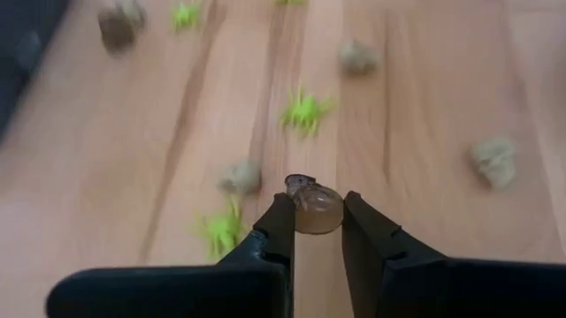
### Which sits in front relative to the camera, the pale tan trinket at (315, 208) or the spot at (413, 215)?
pale tan trinket at (315, 208)

### what is distance of the spot at (142, 256) to the camera
Answer in inches. Number only.
5.5

### Tell me: the spot at (297, 282) or the spot at (32, 246), which is nearer the camera?
spot at (297, 282)

### Distance from the pale tan trinket at (315, 208) to the spot at (110, 147) in inches? Number only.
5.4

